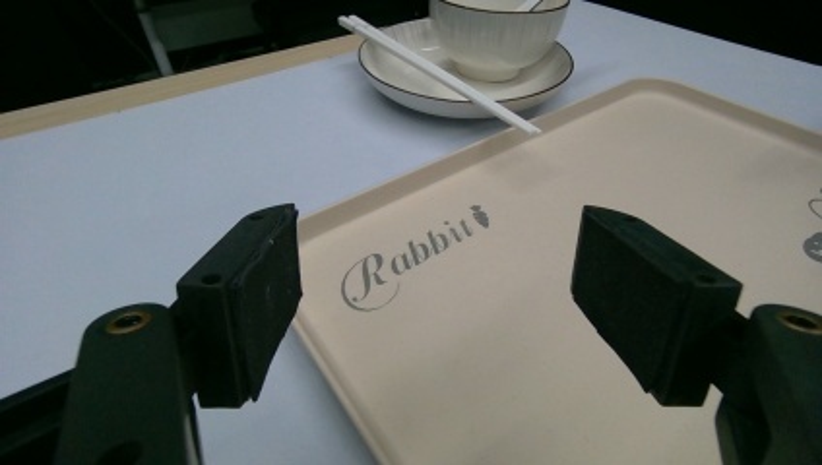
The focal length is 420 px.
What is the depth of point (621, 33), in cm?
49.6
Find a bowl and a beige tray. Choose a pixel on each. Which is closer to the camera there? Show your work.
Bowl: pixel (497, 39), depth ≈ 32.0 cm
Beige tray: pixel (472, 369), depth ≈ 17.8 cm
Compare the depths: 17.8 < 32.0
Closer to the camera: beige tray
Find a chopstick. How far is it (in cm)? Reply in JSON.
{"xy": [351, 24], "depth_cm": 37.3}
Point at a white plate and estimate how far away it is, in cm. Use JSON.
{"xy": [415, 37], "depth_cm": 41.7}
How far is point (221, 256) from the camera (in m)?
0.077
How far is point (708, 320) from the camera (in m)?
0.070
